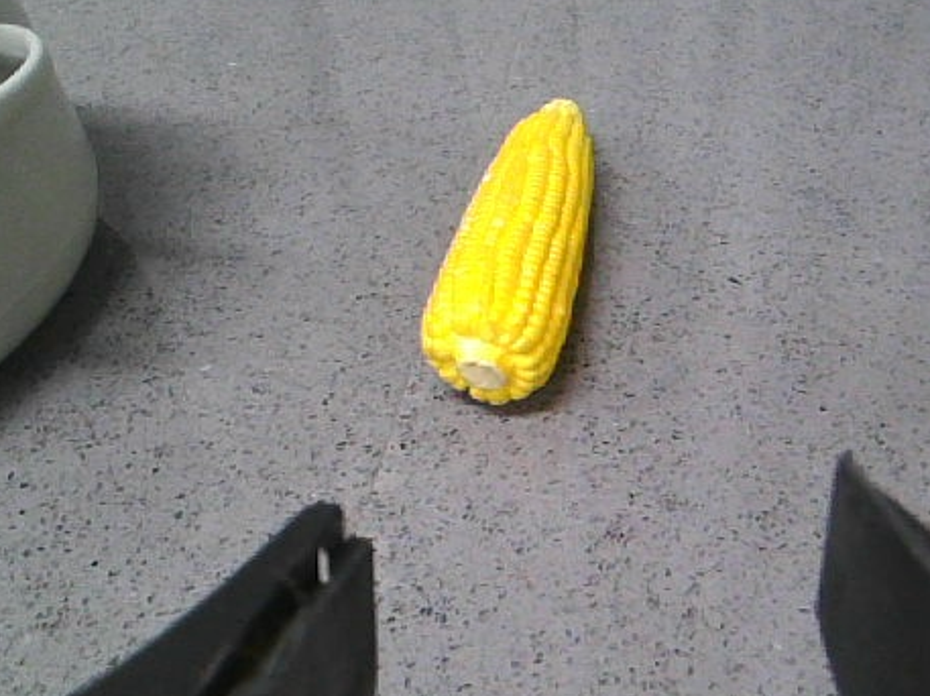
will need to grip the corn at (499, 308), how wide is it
My estimate is 4.8 cm.
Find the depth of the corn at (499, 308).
34.6 cm.
